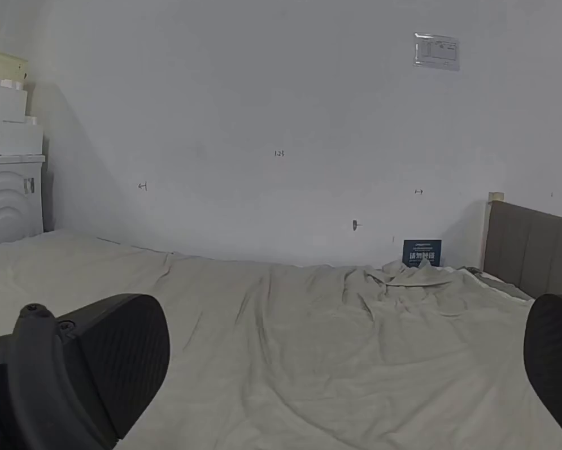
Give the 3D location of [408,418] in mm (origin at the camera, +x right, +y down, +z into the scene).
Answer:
(205, 366, 501)

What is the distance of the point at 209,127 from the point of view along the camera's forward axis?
4.415ft

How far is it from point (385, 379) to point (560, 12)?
6.300ft

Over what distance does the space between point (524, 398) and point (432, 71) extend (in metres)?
1.271

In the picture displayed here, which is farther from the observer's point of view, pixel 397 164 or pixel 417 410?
pixel 397 164

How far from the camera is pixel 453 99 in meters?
1.179

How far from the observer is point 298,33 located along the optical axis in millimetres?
1209

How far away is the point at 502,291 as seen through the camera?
903 mm

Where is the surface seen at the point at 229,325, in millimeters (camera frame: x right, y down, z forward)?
(-141, 267, 833)

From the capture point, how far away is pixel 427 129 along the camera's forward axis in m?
1.224

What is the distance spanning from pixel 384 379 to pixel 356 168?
0.892m

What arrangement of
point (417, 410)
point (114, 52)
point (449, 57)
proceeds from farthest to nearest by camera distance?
point (114, 52) > point (449, 57) > point (417, 410)

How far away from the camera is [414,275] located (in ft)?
3.826

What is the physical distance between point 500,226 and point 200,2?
1662 millimetres

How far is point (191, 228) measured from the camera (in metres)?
1.442

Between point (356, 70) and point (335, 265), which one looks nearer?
point (356, 70)

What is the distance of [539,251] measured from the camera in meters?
0.794

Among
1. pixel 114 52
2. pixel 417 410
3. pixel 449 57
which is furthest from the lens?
pixel 114 52

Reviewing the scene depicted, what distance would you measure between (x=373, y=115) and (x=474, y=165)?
0.522m

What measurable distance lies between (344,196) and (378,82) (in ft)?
1.681

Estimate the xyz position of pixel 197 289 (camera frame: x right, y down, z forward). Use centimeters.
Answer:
(-27.4, 21.6, 103.6)

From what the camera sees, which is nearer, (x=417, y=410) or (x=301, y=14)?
(x=417, y=410)

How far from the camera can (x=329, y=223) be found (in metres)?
1.357
